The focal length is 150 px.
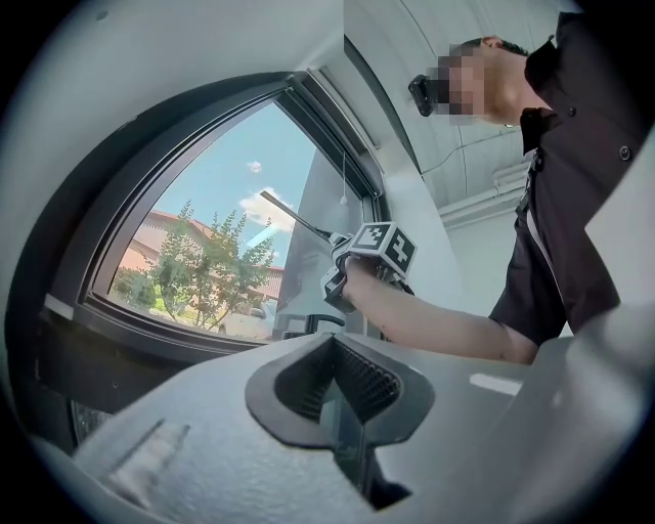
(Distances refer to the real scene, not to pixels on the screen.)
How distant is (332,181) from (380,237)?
1.790ft

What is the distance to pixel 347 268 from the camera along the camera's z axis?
265mm

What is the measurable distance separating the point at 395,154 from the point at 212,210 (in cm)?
121.1

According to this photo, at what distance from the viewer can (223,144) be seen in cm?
27.3

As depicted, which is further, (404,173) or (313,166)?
(404,173)

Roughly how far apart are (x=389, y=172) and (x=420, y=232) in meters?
0.544

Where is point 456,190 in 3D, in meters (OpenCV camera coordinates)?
(1.791, -0.980, 1.757)

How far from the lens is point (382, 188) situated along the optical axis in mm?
855

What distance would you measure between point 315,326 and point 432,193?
6.982ft

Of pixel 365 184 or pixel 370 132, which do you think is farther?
pixel 370 132

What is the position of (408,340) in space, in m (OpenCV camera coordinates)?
(0.102, 0.108, 0.179)

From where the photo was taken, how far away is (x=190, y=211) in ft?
0.710

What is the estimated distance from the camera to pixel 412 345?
175mm

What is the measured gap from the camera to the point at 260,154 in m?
0.367

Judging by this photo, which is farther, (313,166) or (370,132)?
(370,132)

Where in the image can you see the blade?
(287, 210)

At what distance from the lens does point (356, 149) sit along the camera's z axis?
1140 millimetres

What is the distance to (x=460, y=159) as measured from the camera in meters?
1.346
